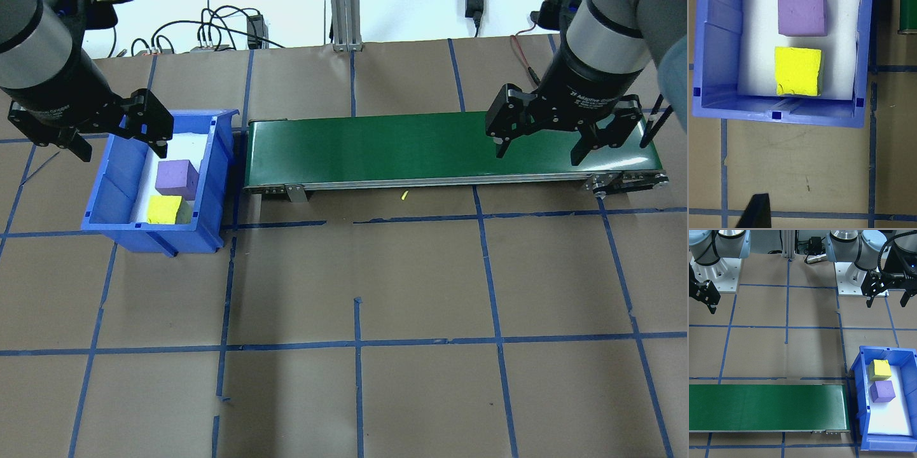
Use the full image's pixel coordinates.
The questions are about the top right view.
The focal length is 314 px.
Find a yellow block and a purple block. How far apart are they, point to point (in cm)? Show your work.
Yellow block: pixel (799, 71), depth ≈ 41.4 cm
Purple block: pixel (801, 10), depth ≈ 41.1 cm
Offset across the image ≈ 7.9 cm
Depth offset = 41.4 − 41.1 = 0.3 cm
Distance = √(offset across the image² + depth offset²) = √(7.9² + 0.3²) = 7.9 cm
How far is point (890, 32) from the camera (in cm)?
49.2
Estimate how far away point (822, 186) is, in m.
0.516
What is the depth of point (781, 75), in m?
0.417
